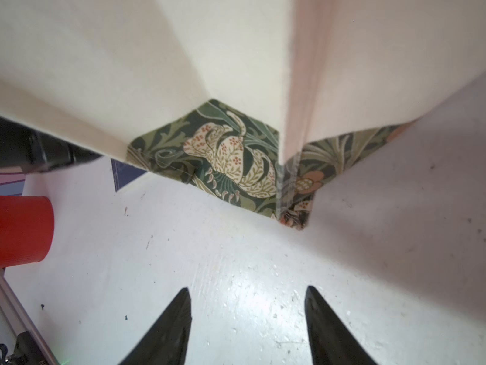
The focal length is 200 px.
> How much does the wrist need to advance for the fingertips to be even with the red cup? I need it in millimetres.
170
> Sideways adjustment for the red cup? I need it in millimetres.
342 left
